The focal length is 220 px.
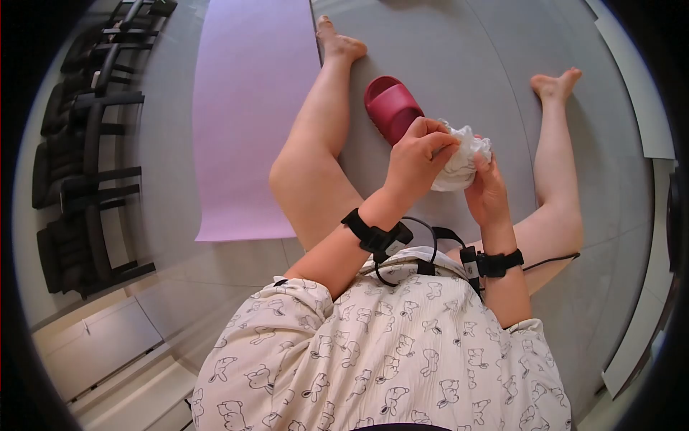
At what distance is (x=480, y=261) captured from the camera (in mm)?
318

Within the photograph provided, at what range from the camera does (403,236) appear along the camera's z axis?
1.061 ft

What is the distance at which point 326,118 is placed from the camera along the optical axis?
16.31 inches

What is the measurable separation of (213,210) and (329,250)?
60.0cm

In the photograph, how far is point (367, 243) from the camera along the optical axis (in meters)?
0.293

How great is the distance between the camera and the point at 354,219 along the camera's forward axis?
0.296m

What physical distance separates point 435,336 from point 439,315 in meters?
0.035

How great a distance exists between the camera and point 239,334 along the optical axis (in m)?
0.167

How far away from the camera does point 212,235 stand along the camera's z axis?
69.8cm

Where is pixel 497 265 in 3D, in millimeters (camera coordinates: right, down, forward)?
(230, 66, 278)

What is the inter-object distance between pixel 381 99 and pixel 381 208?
288mm

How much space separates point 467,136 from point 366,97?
0.991 ft

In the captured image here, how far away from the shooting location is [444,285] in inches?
10.75

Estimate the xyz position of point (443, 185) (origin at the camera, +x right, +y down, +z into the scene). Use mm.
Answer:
(152, -59, 323)

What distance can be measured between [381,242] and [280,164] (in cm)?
24.7

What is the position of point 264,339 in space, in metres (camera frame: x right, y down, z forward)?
(-0.077, 0.107, 0.172)

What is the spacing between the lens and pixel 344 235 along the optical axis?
30.0 cm
